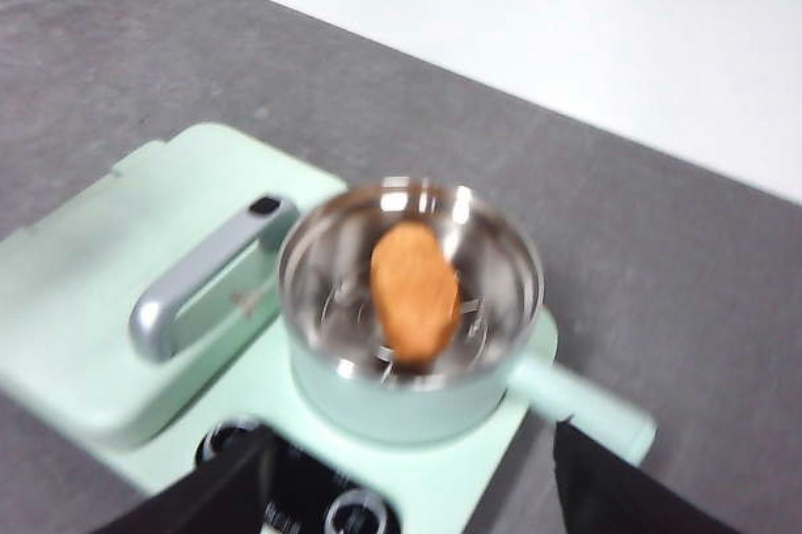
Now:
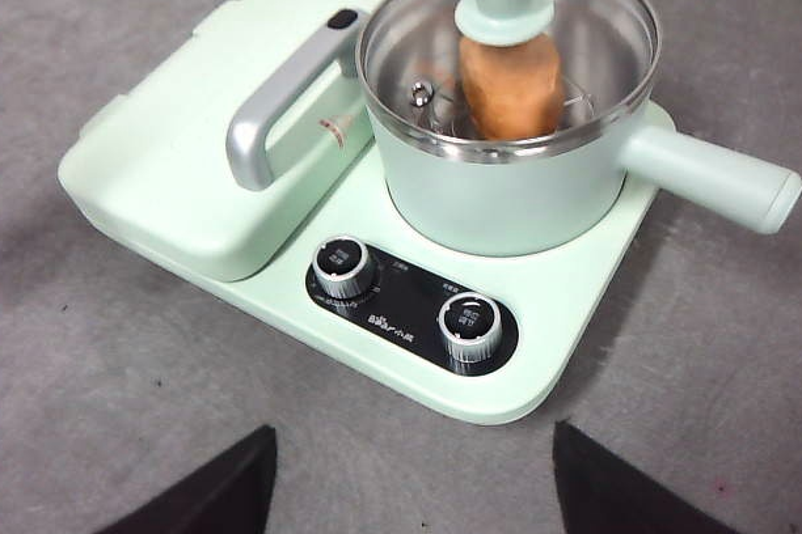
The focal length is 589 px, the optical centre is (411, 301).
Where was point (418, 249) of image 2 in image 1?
[314, 431]
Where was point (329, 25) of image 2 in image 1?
[251, 209]
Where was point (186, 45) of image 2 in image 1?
[103, 181]
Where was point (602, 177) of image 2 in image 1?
[488, 395]
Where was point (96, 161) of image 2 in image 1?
out of view
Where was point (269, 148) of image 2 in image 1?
[176, 320]
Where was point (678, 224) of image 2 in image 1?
hidden
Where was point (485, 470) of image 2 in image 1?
out of view
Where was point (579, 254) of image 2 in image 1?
[465, 453]
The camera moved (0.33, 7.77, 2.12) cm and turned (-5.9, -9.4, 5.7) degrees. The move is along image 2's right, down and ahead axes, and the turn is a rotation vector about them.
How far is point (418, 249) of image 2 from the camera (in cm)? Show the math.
In image 1: (314, 431)
Lens distortion: small
Corrected for the turn = (314, 431) rotated by (5.9, 9.4, -5.7) degrees = (422, 371)
Parallax in y = 371 − 249 = 122 px
Pixels from centre = 371 − 301 = 70 px
Depth = (focal length × move down − pixels from centre × move ahead) ÷ parallax = (589 × 7.77 − 70 × 2.12) ÷ 122 = (4576.53 − 148.4) ÷ 122 = 4428.13 ÷ 122 = 36.3 cm
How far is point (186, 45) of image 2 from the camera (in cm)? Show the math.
In image 1: (103, 181)
Lens distortion: small
Corrected for the turn = (103, 181) rotated by (5.9, 9.4, -5.7) degrees = (199, 152)
Parallax in y = 152 − 45 = 107 px
Pixels from centre = 152 − 301 = -149 px
Depth = (focal length × move down − pixels from centre × move ahead) ÷ parallax = (589 × 7.77 − (-149) × 2.12) ÷ 107 = (4576.53 − (-315.88)) ÷ 107 = 4892.41 ÷ 107 = 45.7 cm
